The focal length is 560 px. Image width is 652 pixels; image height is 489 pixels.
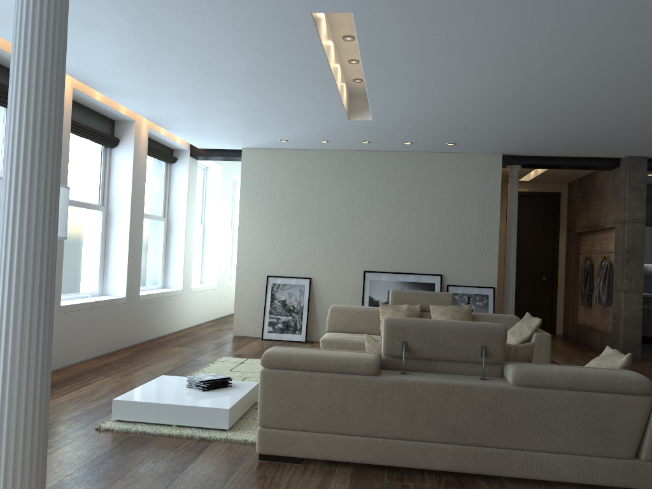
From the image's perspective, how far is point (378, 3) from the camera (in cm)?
370

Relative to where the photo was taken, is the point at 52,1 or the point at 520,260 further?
the point at 520,260

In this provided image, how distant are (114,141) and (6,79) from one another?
1.99 metres

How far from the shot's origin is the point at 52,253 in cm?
183

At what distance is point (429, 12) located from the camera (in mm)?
3801

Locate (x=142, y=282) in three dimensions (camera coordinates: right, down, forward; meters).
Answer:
(-2.80, 0.58, 8.60)

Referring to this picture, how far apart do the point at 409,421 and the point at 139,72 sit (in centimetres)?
404

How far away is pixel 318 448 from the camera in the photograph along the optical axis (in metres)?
3.54

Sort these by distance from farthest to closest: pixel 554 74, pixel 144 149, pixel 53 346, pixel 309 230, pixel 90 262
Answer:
pixel 309 230 > pixel 144 149 > pixel 90 262 > pixel 53 346 > pixel 554 74

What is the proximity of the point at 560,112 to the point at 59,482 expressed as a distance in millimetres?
5694

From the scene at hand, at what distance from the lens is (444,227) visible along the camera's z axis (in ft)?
28.1

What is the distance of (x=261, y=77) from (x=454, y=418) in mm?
3570

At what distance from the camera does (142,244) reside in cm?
780

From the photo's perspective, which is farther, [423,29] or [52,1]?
[423,29]

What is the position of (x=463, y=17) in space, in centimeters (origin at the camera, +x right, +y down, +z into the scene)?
(94, -155, 386)

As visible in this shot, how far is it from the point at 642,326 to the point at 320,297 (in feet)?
20.0

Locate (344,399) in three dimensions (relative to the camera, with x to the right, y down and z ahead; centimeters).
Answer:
(11, 97, 353)

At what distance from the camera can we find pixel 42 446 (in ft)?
5.97

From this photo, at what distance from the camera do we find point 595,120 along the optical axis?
6.34 metres

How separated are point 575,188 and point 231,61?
26.1 ft

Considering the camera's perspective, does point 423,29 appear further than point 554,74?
No

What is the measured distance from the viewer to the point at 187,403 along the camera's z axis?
13.8 ft

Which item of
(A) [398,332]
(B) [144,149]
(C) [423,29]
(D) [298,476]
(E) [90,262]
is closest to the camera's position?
(D) [298,476]
